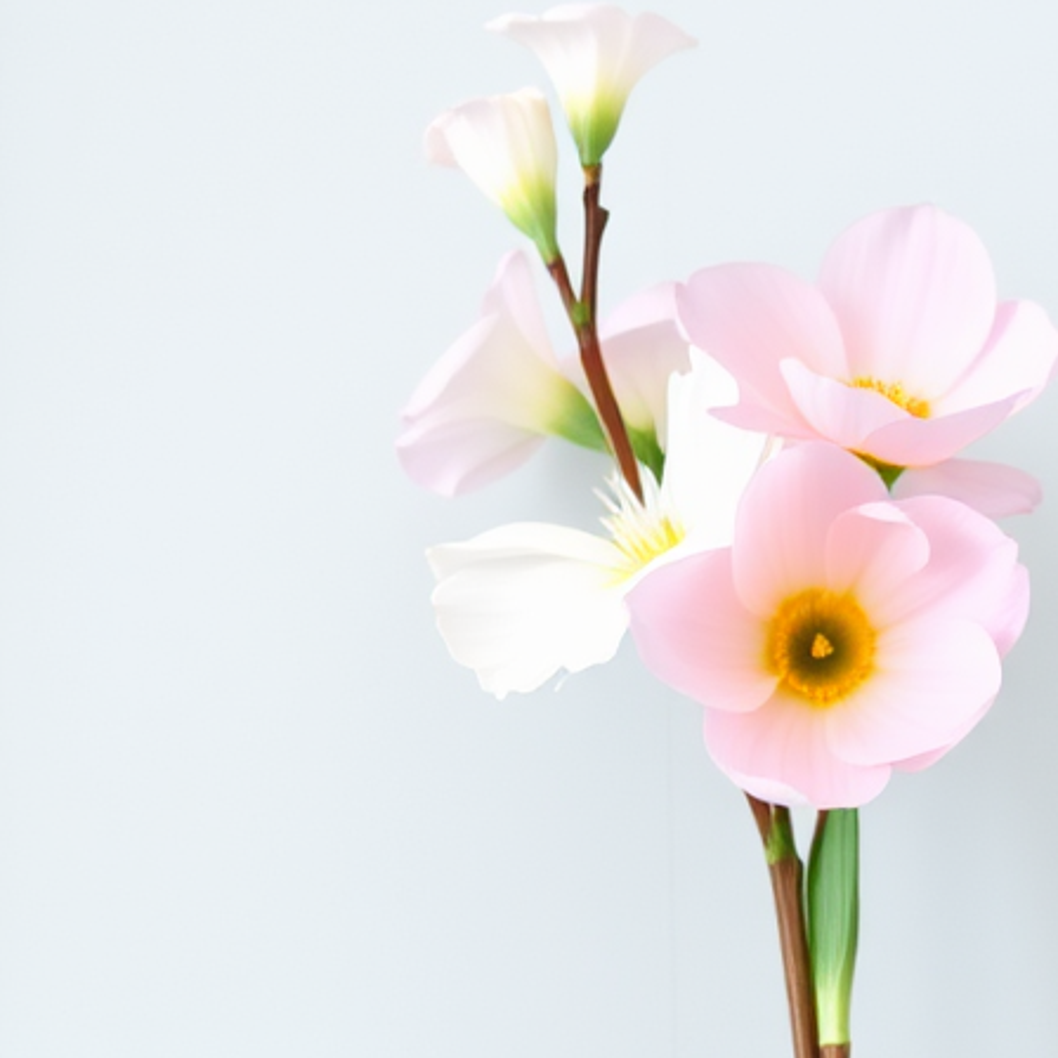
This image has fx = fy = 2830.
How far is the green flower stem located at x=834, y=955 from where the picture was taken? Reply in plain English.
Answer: The estimated depth of the green flower stem located at x=834, y=955 from the camera is 51.1 cm.
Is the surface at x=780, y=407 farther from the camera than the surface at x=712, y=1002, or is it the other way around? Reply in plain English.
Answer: Between the surface at x=712, y=1002 and the surface at x=780, y=407, the one that lies farther from the camera is the surface at x=712, y=1002.
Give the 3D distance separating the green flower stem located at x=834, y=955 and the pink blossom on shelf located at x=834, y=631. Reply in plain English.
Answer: The 3D distance between the green flower stem located at x=834, y=955 and the pink blossom on shelf located at x=834, y=631 comes to 6.1 cm.
